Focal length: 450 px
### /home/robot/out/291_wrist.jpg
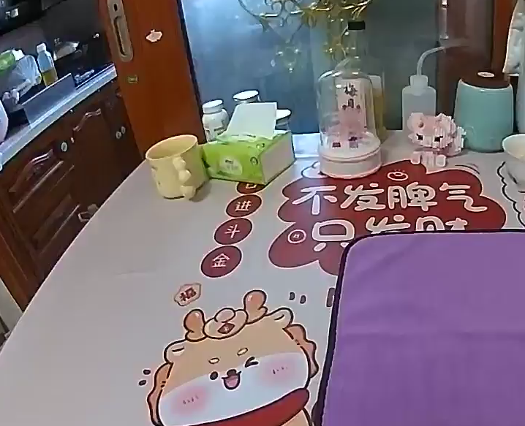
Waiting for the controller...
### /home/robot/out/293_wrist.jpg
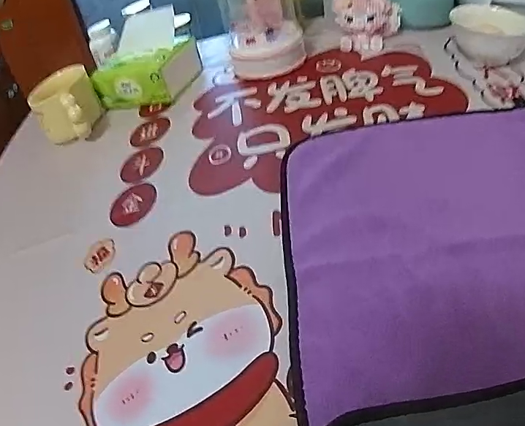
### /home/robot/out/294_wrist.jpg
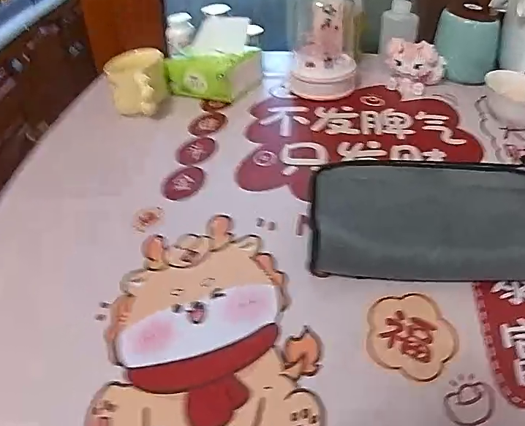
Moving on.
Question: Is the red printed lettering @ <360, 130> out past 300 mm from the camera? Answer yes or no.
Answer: yes

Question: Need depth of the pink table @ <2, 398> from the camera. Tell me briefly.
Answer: The pink table @ <2, 398> sits about 376 mm away.

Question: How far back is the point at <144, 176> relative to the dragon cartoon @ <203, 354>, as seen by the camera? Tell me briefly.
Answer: 205 mm farther.

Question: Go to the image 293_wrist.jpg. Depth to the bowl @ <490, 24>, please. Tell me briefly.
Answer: The bowl @ <490, 24> sits about 538 mm away.

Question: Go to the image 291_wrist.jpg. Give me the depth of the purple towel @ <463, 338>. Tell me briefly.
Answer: Close to 406 mm.

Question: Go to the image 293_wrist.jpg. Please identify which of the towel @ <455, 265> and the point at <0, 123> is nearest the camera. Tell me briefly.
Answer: Pretty sure it's the towel @ <455, 265>.

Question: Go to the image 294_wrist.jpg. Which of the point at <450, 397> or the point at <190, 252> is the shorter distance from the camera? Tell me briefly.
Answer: I'd say the point at <450, 397>.

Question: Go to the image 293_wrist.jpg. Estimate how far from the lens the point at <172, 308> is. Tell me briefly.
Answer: I'd say 370 mm.

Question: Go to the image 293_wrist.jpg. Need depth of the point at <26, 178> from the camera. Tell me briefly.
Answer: Estimated at 595 mm.

